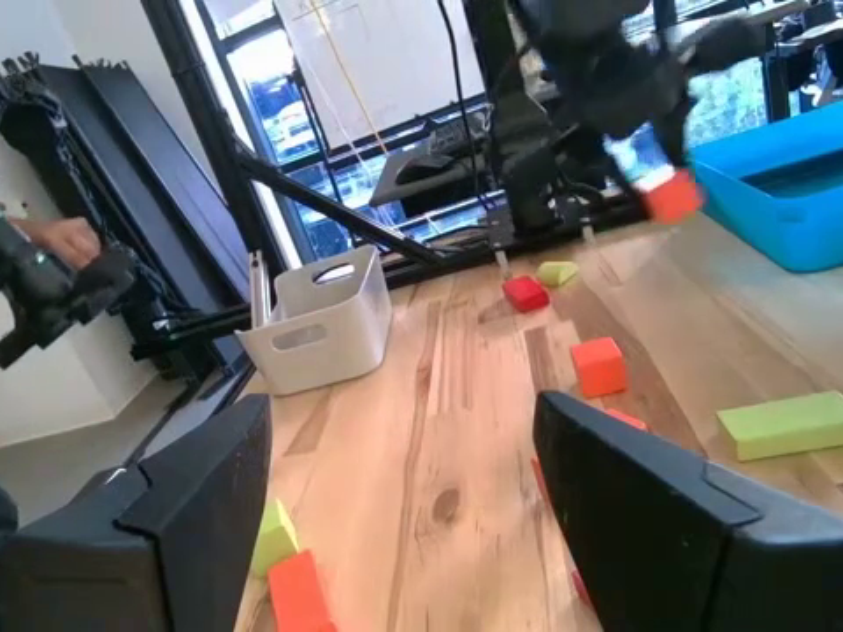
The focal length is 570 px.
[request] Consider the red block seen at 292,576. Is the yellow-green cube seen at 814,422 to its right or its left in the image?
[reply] Right
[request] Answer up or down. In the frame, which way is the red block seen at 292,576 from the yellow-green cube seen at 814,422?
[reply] Down
